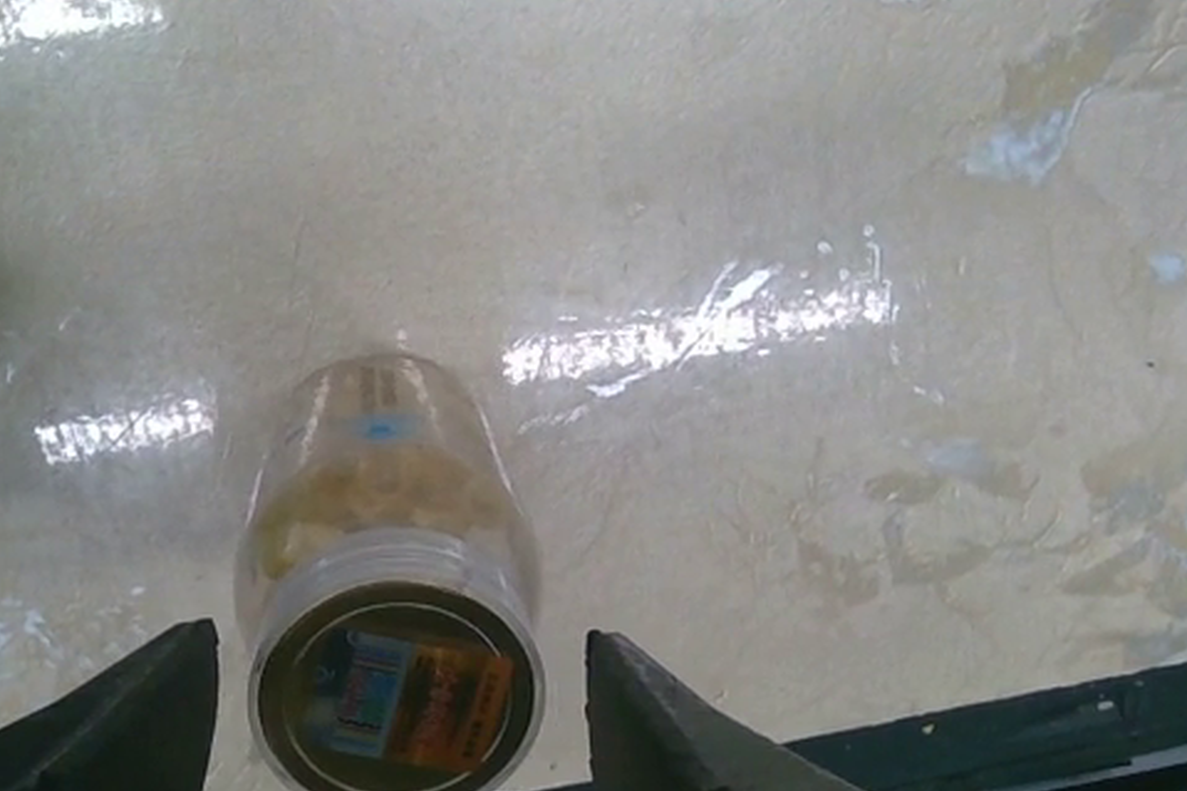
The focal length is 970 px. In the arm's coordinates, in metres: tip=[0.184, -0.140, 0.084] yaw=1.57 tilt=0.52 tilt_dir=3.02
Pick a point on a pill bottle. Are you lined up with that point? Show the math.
Pill bottle: pixel (382, 541)
Going straight down, the gripper lands at: (398, 645)
Error right in the picture ≈ -0.002 m
Error up in the picture ≈ 0.022 m
Picture right, in the arm's axes = (cos(yaw), sin(yaw)) = (cos(1.57), sin(1.57)) = (0.001, 1.000)
Picture up, in the arm's axes = (-sin(yaw), cos(yaw)) = (-1.000, 0.001)
Move = error right × picture right + error up × picture up = -0.002 × (0.001, 1.000) + 0.022 × (-1.000, 0.001) = (-0.022, -0.002) m
Target = tip + move = (0.184, -0.140) + (-0.022, -0.002) = (0.162, -0.142) m
Length of the move = √((-0.022)² + (-0.002)²) = 0.022 m
Lined up (within 0.02 m)? 0.022 ≥ 0.02, so no
